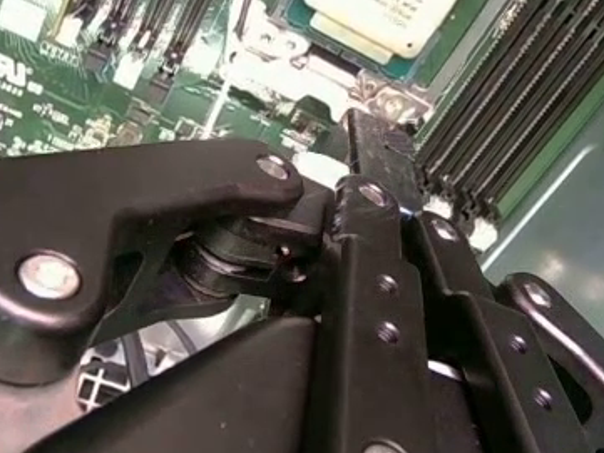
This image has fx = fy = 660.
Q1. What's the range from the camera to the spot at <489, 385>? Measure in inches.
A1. 3.5 in

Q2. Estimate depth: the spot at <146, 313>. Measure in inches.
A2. 4.1 in

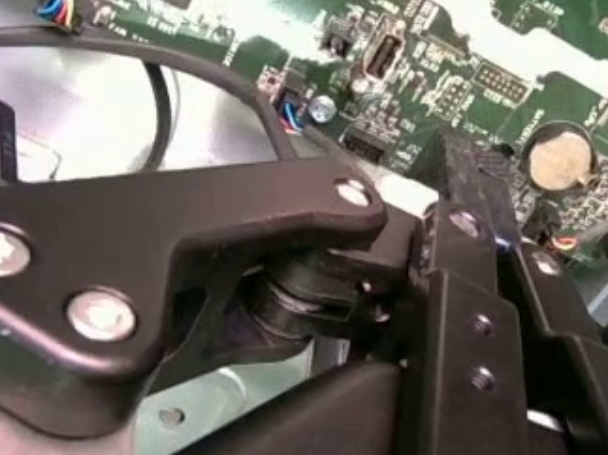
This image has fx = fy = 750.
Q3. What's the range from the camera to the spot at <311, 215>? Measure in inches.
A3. 4.2 in

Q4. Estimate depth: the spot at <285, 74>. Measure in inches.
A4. 8.7 in

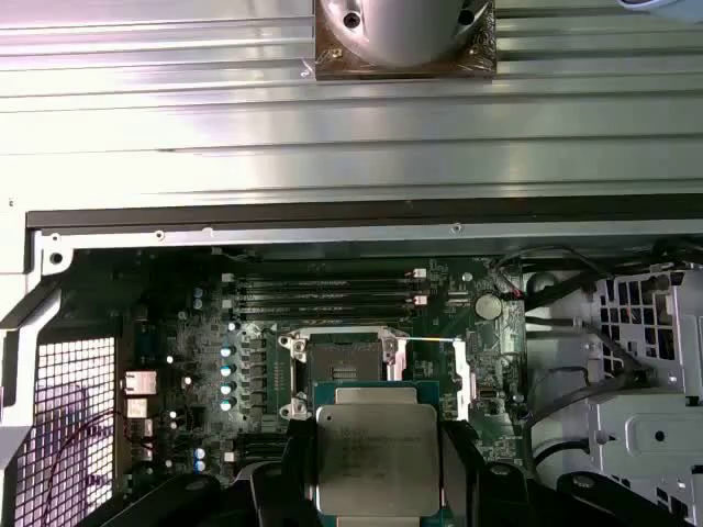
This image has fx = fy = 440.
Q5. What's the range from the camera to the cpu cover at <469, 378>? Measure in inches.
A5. 11.3 in

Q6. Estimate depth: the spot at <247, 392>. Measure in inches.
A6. 13.5 in

